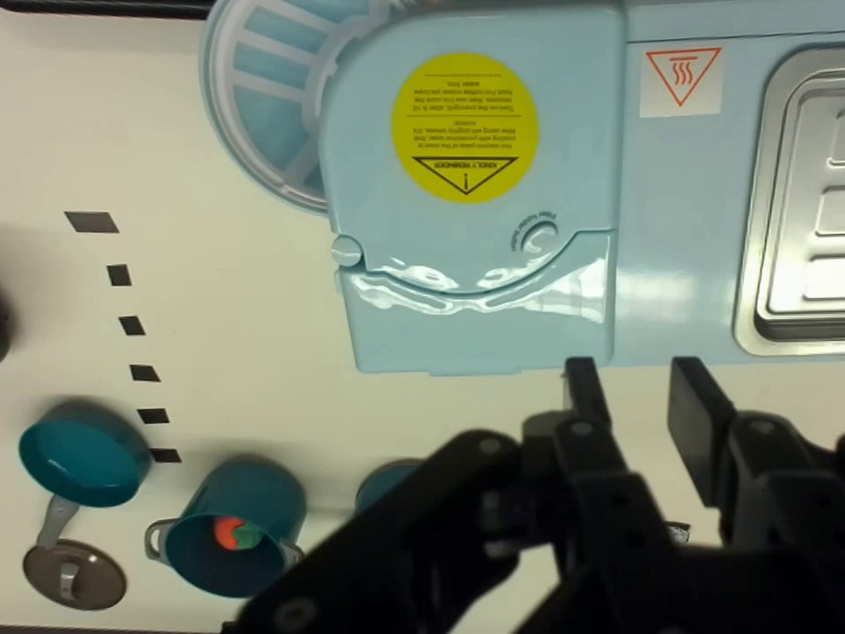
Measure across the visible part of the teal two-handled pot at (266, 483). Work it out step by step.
Real size: about 15.0 cm
Edges: (187, 581), (293, 475)
Size in pixels = sqrt((293 - 187)^2 + (581 - 475)^2) = 150 px
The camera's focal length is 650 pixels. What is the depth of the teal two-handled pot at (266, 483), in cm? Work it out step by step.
Distance from the camera = focal length * real size / size in pixels = 650 * 15.0 / 150 = 65.0 cm
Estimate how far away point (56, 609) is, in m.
0.818
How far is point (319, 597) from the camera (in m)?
0.085
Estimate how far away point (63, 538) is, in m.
0.745
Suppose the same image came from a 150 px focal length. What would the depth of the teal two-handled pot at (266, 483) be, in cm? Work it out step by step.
Distance from the camera = focal length * real size / size in pixels = 150 * 15.0 / 150 = 15.0 cm
